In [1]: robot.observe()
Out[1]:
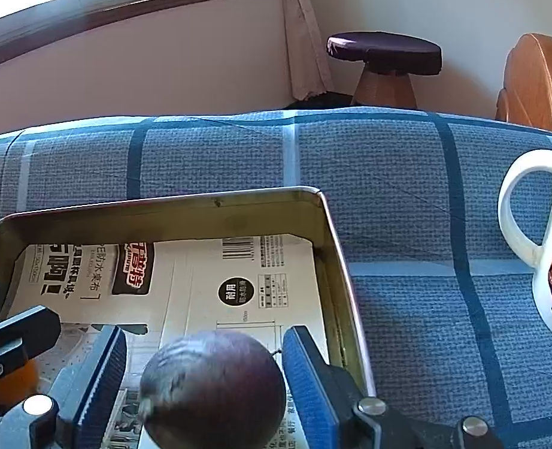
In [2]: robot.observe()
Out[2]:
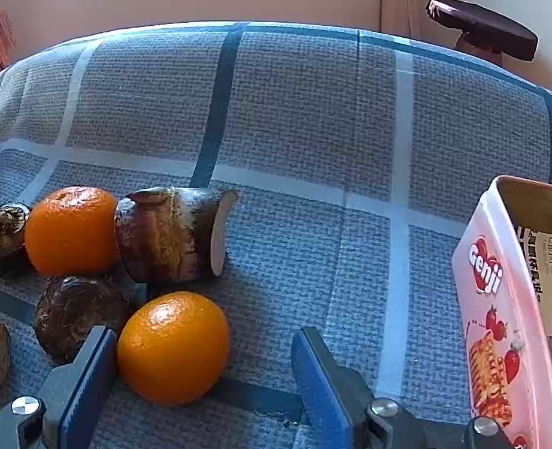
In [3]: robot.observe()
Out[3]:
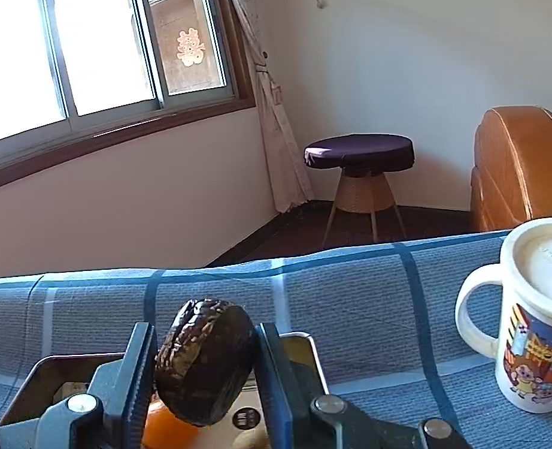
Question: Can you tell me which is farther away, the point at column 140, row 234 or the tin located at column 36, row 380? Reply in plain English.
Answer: The point at column 140, row 234 is further away.

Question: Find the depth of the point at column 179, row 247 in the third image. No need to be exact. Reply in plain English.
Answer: Depth: 176 centimetres.

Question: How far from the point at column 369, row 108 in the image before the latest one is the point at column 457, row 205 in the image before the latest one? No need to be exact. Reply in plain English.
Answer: I'd say 7 centimetres.

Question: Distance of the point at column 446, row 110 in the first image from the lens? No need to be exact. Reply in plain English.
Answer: Maybe 208 centimetres.

